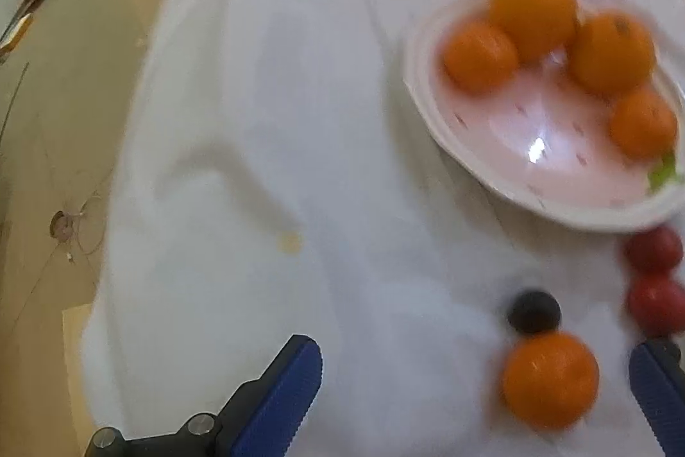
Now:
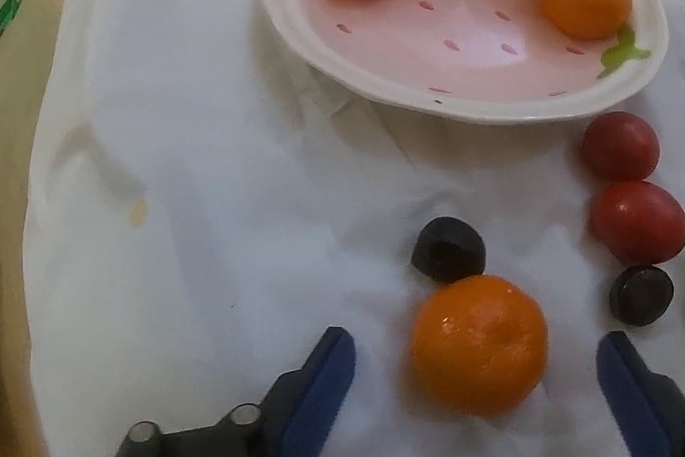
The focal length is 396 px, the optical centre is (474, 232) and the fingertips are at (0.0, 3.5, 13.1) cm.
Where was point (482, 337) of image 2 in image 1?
[562, 374]
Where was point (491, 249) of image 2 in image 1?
[563, 314]
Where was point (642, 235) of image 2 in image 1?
[663, 315]
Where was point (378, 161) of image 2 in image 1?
[485, 237]
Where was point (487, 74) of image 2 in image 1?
[566, 179]
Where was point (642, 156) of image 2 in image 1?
[670, 258]
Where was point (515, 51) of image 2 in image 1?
[587, 162]
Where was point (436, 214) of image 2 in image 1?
[526, 284]
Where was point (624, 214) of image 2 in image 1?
[652, 299]
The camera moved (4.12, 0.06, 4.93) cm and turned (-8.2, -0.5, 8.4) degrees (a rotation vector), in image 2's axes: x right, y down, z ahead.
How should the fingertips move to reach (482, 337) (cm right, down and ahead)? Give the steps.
In image 1: (562, 374)
Lens distortion: too large to triangulate
Estimated depth ≈ 10.6 cm
Right of the camera = (x - centre x) * depth / focal length = (482 - 474) * 10.6 / 396 = 0.2 cm
Down from the camera = (y - centre y) * depth / focal length = (337 - 232) * 10.6 / 396 = 2.8 cm
Offset = (right, down, depth) - fingertips = (0.2, 2.8, 10.6) - (0.0, 3.5, 13.1) = (0.2, -0.7, -2.5) cm
Between the fingers? maybe
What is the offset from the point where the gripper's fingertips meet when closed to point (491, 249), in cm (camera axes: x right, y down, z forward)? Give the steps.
In image 1: (563, 314)
Lens distortion: small
With the camera's turn undone = (563, 314) rotated by (8.2, 0.5, -8.4) degrees = (572, 243)
Disparity in x = 572 - 491 = 81 px
Pixels from centre = 572 - 474 = 98 px
Depth = (focal length * move right - pixels from centre * move ahead) / disparity = (396 * 4.12 - 98 * 4.93) / 81 = (1631.52 - 483.14) / 81 = 1148.38 / 81 = 14.2 cm
Right of the camera = (x - centre x) * depth / focal length = (491 - 474) * 14.2 / 396 = 0.6 cm
Down from the camera = (y - centre y) * depth / focal length = (249 - 232) * 14.2 / 396 = 0.6 cm
Offset = (right, down, depth) - fingertips = (0.6, 0.6, 14.2) - (0.0, 3.5, 13.1) = (0.6, -2.9, 1.1) cm
Between the fingers? no
